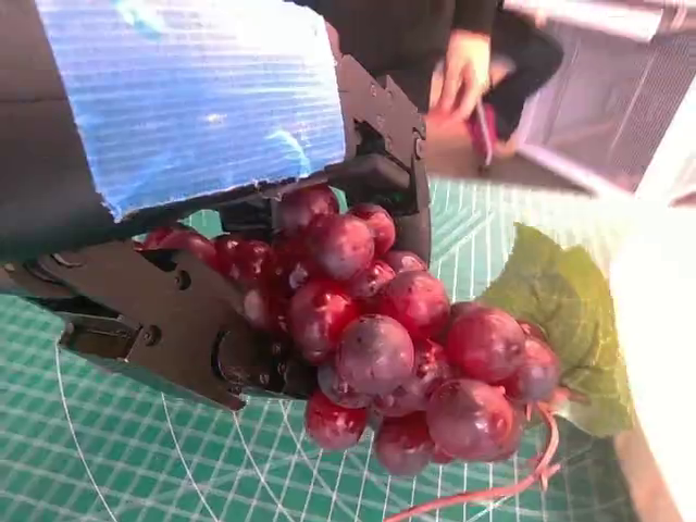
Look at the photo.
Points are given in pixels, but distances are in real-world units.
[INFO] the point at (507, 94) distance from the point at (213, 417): 2.391 m
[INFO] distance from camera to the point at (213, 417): 0.188 m
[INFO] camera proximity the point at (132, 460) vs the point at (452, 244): the point at (132, 460)
